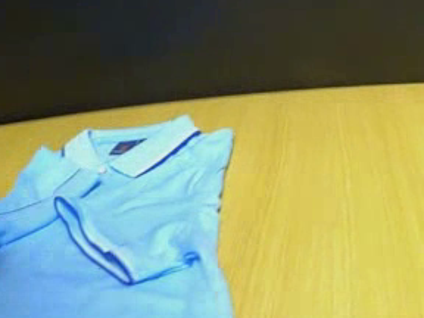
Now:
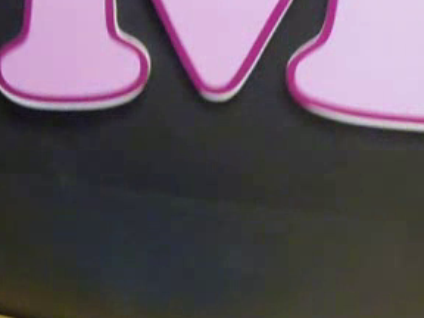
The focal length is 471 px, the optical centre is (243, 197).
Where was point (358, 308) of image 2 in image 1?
[296, 15]
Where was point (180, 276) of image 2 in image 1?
[161, 17]
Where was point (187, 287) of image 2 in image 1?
[169, 25]
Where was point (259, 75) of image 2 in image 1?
out of view
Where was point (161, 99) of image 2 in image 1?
out of view
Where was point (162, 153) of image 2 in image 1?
out of view
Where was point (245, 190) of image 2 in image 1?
out of view
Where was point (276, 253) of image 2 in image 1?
out of view
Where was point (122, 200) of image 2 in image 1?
out of view
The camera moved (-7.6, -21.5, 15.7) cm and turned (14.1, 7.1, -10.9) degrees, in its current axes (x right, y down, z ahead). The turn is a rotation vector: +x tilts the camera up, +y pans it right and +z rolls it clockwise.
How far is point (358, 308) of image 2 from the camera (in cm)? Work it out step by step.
In image 1: (296, 15)
Lens distortion: too large to triangulate
Estimated depth ~ 41.0 cm
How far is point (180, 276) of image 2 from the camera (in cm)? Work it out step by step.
In image 1: (161, 17)
Lens distortion: too large to triangulate
Estimated depth ~ 40.8 cm
